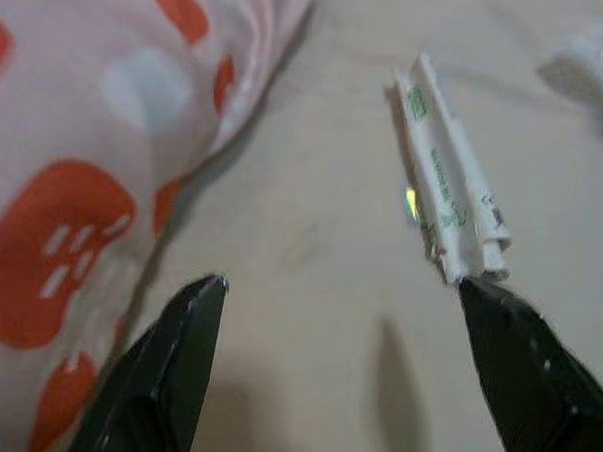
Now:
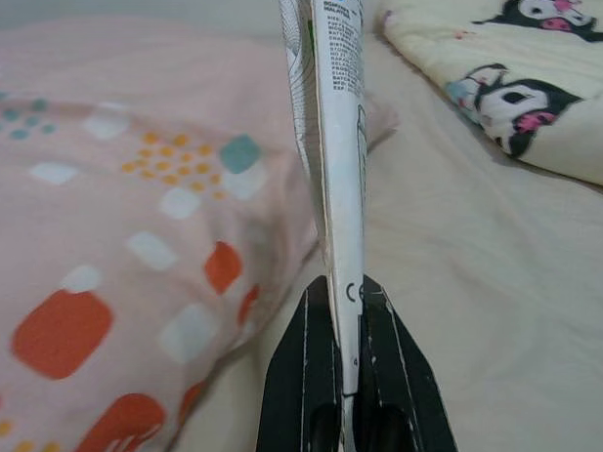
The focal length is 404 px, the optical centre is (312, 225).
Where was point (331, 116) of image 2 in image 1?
out of view
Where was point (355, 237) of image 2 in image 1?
moved
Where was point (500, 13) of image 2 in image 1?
out of view
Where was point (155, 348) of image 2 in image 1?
[99, 99]
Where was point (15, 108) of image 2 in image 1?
out of view
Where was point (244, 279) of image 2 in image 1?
[214, 43]
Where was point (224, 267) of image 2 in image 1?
[186, 17]
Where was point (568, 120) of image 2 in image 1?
out of view
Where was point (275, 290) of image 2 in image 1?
[254, 77]
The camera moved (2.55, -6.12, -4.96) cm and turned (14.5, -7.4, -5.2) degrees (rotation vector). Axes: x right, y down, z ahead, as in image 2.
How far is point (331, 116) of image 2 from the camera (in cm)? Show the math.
Same point in image 1: out of view, so can't triangulate
Depth by eye ≈ 9.3 cm
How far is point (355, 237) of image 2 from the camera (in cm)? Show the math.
Same point in image 1: it moved, so can't triangulate
Depth by eye ≈ 8.3 cm
